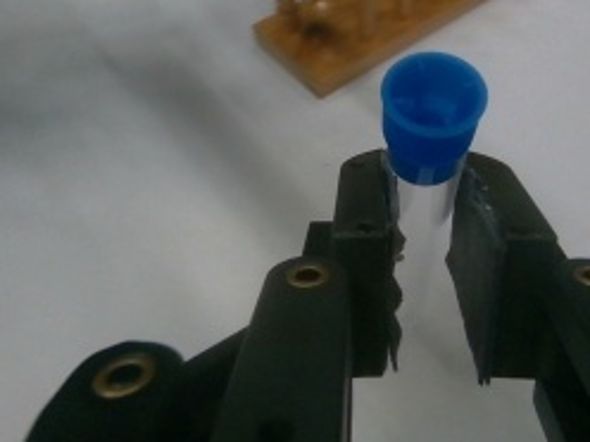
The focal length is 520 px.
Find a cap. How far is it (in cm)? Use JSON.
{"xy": [431, 86], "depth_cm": 7.9}
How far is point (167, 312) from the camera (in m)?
0.223
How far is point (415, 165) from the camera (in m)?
0.083
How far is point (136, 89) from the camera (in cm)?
30.5
